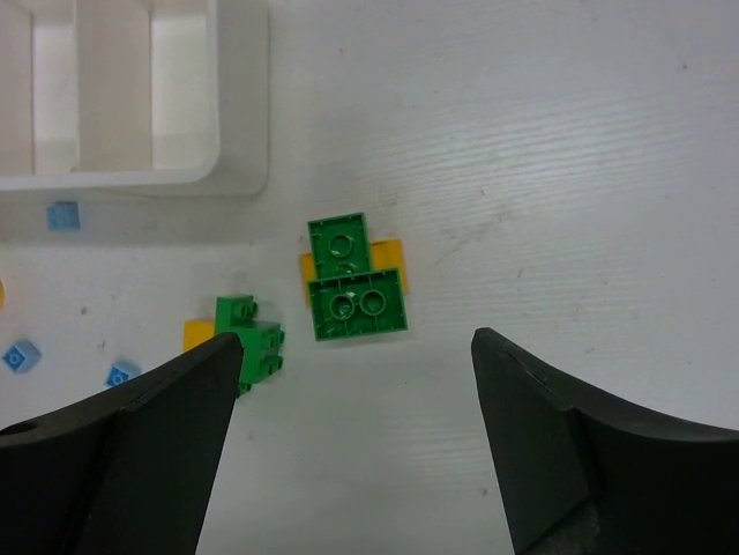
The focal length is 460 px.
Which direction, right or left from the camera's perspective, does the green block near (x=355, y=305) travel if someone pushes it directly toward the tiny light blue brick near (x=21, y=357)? left
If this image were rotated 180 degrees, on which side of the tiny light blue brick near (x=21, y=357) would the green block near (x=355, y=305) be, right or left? left
